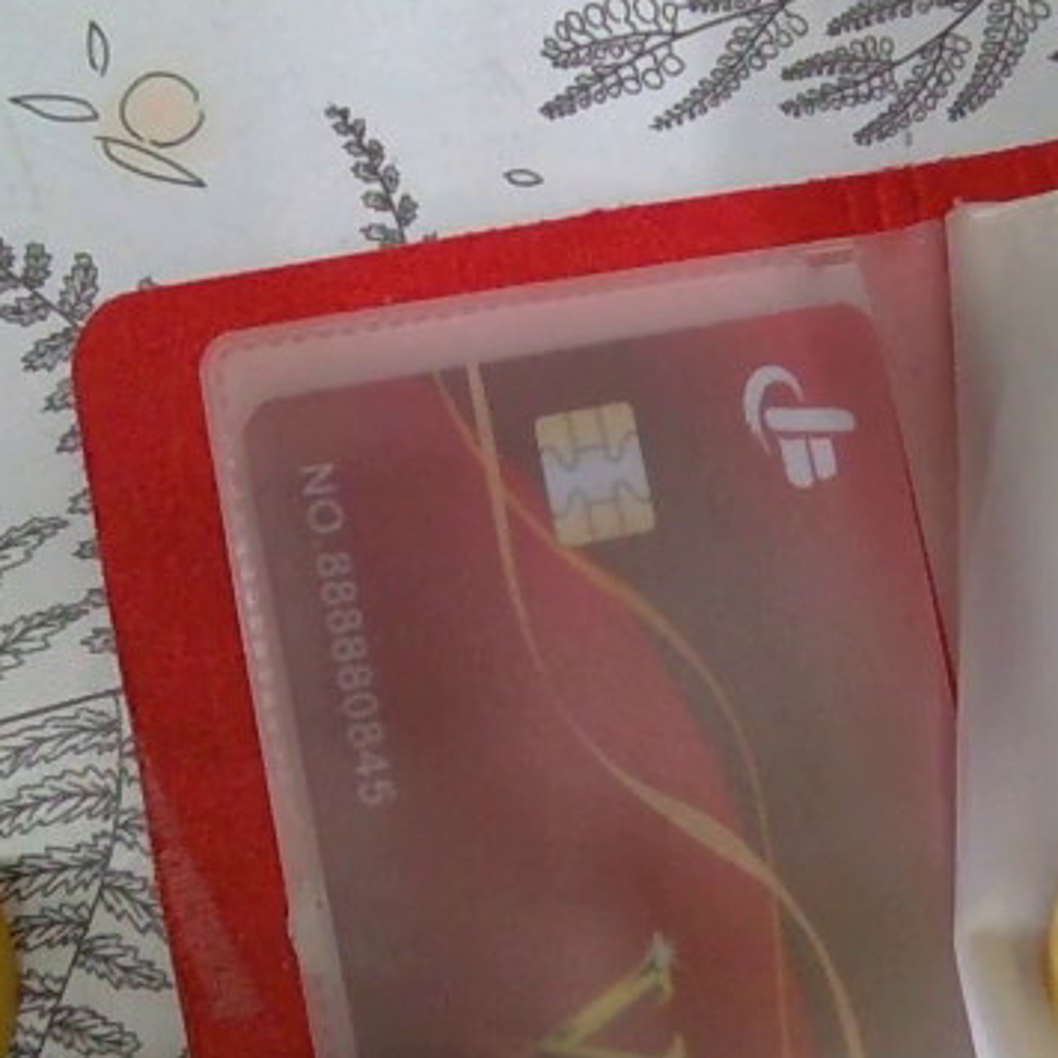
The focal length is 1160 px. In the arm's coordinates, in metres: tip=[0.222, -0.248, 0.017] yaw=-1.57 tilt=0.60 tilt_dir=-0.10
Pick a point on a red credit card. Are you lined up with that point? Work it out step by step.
Red credit card: at (586, 777)
Going straight down, the gripper lands at: (525, 922)
Gap right in the image ≈ 0.005 m
Gap up in the image ≈ 0.012 m
Image right, in the arm's axes = (cos(yaw), sin(yaw)) = (cos(-1.57), sin(-1.57)) = (0.001, -1.000)
Image up, in the arm's axes = (-sin(yaw), cos(yaw)) = (1.000, 0.001)
Move = gap right · image right + gap up · image up = 0.005 · (0.001, -1.000) + 0.012 · (1.000, 0.001) = (0.012, -0.005) m
New position = tip + move = (0.222, -0.248) + (0.012, -0.005) = (0.234, -0.253) m
Length of the move = √(0.012² + (-0.005)²) = 0.013 m
Lined up (within 0.02 m)? 0.013 < 0.02, so yes
